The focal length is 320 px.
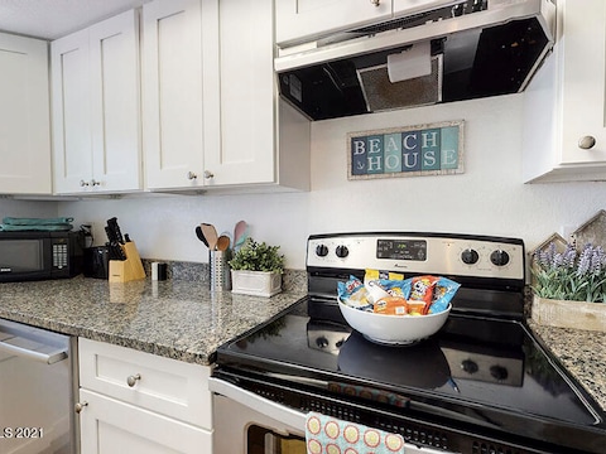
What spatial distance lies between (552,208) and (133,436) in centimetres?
153

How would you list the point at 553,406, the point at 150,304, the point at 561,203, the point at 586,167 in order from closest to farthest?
the point at 553,406
the point at 586,167
the point at 561,203
the point at 150,304

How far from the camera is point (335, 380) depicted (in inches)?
27.0

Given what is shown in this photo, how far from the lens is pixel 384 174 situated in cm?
130

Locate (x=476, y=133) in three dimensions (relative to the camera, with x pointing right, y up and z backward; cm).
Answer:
(65, 35, -117)

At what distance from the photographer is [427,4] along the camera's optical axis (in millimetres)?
861

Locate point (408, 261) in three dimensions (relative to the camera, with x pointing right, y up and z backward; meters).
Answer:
(0.39, -0.13, -1.16)

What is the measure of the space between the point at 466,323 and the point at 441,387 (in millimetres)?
468

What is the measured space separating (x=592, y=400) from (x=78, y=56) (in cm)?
227

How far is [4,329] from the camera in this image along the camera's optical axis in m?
1.27

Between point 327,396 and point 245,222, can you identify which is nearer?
point 327,396

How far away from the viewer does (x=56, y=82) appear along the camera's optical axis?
1707 millimetres

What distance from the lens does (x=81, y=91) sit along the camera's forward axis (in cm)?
161

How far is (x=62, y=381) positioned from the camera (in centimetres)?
109

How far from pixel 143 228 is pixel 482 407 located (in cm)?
185

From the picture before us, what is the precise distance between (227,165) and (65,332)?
2.54 ft

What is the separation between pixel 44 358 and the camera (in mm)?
1047

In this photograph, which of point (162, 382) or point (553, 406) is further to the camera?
point (162, 382)

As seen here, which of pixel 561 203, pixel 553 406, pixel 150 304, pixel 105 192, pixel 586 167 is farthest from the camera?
pixel 105 192

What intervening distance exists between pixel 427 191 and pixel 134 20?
147cm

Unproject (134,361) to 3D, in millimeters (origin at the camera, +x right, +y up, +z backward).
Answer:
(-488, -390, -936)

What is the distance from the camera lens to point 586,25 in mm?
731

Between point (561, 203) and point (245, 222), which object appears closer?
point (561, 203)
